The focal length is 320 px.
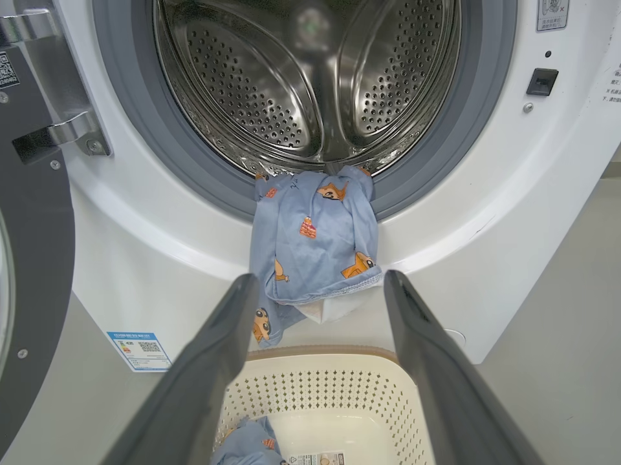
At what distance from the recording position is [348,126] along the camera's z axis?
0.601 metres

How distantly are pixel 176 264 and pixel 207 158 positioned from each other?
0.119 m

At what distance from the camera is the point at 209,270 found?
1.184ft

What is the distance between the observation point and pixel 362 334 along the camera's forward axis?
1.448 ft

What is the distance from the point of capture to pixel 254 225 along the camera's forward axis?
32.4 cm

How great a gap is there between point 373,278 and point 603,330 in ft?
1.911

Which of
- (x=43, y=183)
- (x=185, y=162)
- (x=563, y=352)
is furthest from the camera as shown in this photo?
(x=563, y=352)

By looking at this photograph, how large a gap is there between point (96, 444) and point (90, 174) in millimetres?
382

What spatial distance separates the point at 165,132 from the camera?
276 mm

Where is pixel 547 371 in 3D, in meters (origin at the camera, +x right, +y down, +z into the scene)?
(0.398, 0.236, 0.502)

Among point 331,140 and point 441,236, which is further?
point 331,140

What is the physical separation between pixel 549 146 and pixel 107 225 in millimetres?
424

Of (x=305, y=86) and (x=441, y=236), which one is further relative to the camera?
(x=305, y=86)

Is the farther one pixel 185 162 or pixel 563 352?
pixel 563 352

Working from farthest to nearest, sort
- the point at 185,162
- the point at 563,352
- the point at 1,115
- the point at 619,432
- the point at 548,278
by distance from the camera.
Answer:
the point at 548,278, the point at 563,352, the point at 619,432, the point at 185,162, the point at 1,115

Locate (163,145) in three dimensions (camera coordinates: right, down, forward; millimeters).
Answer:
(-129, -76, 283)

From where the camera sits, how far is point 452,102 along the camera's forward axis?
0.274 metres

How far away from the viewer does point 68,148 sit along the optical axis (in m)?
0.271

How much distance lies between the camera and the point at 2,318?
21.4 centimetres

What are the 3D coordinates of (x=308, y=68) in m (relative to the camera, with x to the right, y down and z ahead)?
(-0.003, -0.283, 0.541)

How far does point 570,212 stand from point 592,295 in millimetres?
491

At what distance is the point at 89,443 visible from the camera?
440 millimetres

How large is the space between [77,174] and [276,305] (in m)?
0.218
